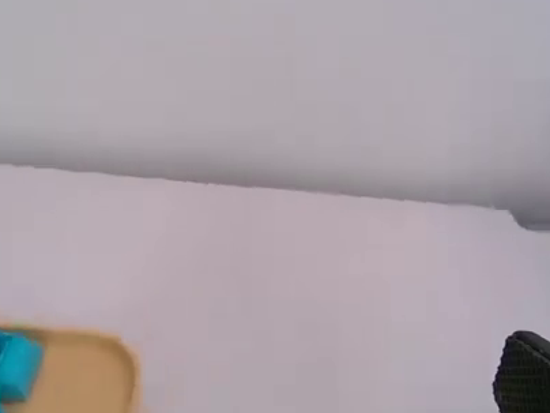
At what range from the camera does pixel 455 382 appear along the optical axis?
361 mm

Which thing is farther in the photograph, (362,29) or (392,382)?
(362,29)

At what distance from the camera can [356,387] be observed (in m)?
0.35

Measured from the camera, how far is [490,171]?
0.52 m

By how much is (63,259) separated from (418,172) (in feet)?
1.09

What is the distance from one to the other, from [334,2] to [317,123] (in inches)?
4.39

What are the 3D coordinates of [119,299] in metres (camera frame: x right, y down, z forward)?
(-0.111, 0.065, 0.375)

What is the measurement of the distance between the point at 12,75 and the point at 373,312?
374 mm

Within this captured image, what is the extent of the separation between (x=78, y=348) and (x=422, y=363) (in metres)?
0.23

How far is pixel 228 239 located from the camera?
44.3 centimetres

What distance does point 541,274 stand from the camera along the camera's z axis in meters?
0.46

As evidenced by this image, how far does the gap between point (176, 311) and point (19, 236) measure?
0.15 meters

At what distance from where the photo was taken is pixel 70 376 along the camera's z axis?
1.042ft

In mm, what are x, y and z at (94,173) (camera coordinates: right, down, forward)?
(-170, -31, 491)

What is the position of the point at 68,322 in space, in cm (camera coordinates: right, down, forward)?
(-13.9, 7.8, 35.4)

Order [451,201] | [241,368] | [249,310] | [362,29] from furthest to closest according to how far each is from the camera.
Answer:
[451,201] > [362,29] > [249,310] > [241,368]

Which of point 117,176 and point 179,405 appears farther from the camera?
point 117,176

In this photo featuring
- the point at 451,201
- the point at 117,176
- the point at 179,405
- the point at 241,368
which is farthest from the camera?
the point at 451,201

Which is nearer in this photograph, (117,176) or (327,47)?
(327,47)

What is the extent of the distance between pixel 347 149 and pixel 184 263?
19.6 centimetres

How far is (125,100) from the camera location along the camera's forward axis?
0.48 meters

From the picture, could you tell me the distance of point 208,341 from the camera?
0.36 m

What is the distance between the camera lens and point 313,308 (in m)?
0.40
